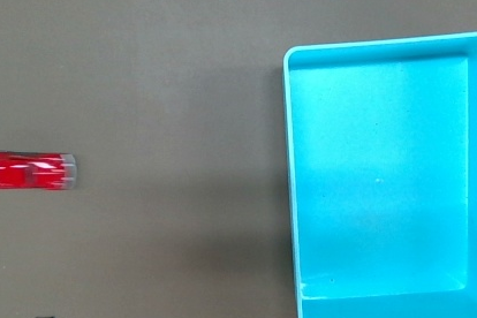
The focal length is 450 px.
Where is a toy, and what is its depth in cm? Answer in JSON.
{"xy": [24, 172], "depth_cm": 55.1}
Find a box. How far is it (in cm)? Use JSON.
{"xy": [409, 187], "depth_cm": 54.9}
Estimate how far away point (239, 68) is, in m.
0.53
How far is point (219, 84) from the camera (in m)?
0.54
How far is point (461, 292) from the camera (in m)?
0.56
